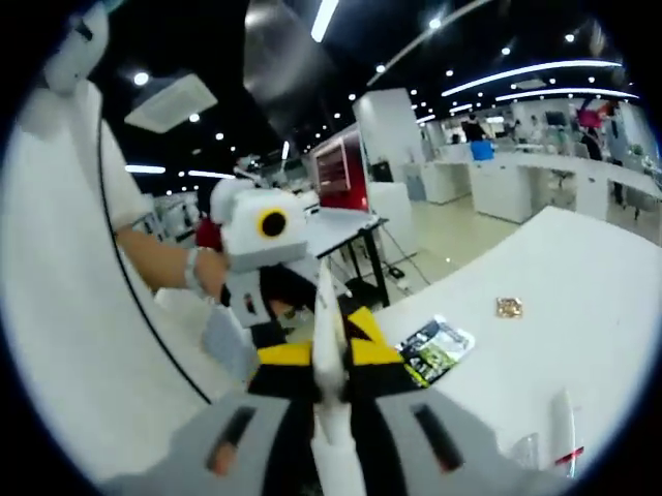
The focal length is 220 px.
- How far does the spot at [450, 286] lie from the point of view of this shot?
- 47.9 centimetres.
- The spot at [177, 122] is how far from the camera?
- 195.0 centimetres.
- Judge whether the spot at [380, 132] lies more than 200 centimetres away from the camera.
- Yes.
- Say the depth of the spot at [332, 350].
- 9.1 centimetres.
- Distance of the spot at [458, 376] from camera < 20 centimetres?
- No.
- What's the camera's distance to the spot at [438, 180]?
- 318.7 centimetres.
